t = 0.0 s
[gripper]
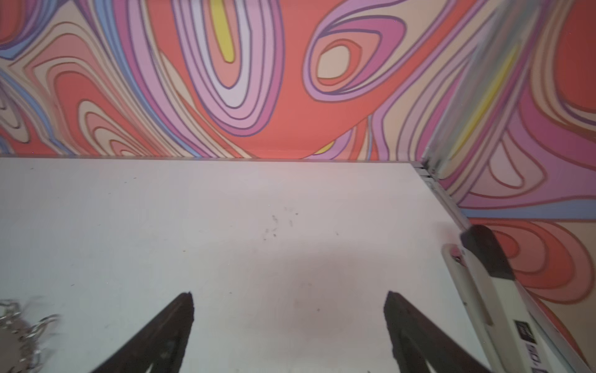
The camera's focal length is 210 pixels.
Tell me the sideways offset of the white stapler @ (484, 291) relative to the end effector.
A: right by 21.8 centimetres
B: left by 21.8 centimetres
A
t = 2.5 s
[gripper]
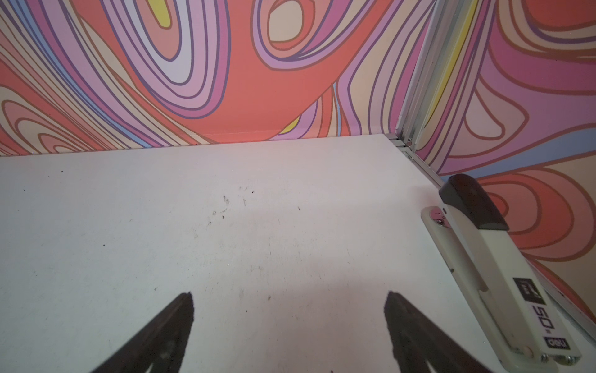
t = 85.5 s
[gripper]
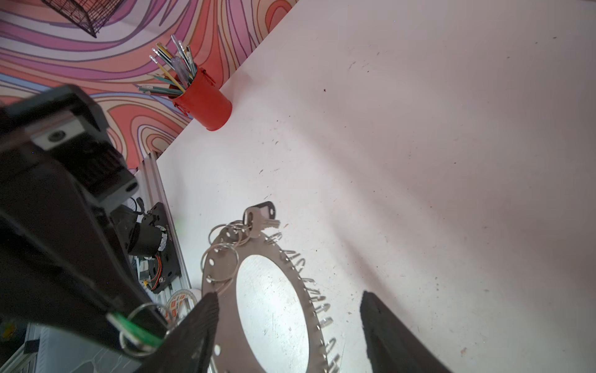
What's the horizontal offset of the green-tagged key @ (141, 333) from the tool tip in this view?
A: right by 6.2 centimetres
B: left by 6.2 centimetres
B
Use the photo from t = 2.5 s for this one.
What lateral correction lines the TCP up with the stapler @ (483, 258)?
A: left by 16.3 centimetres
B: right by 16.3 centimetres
B
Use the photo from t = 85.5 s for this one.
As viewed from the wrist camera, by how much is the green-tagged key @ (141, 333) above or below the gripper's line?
down by 0.3 centimetres
